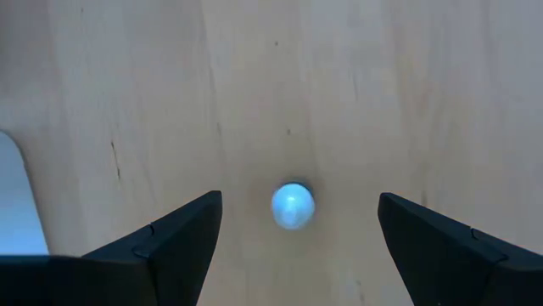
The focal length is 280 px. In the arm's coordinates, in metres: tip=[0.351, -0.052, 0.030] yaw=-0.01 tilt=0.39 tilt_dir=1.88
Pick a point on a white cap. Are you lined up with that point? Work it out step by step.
White cap: pixel (293, 206)
Where the gripper would land: (299, 203)
Gap right in the image ~ -0.002 m
Gap up in the image ~ 0.000 m
Image right, in the arm's axes = (cos(yaw), sin(yaw)) = (cos(-0.01), sin(-0.01)) = (1.000, -0.010)
Image up, in the arm's axes = (-sin(yaw), cos(yaw)) = (0.010, 1.000)
Move = gap right * image right + gap up * image up = -0.002 * (1.000, -0.010) + 0.000 * (0.010, 1.000) = (-0.002, 0.000) m
Target = tip + move = (0.351, -0.052) + (-0.002, 0.000) = (0.349, -0.052) m
Length of the move = sqrt((-0.002)**2 + 0.000**2) = 0.002 m
Lined up (within 0.02 m)? 0.002 < 0.02, so yes
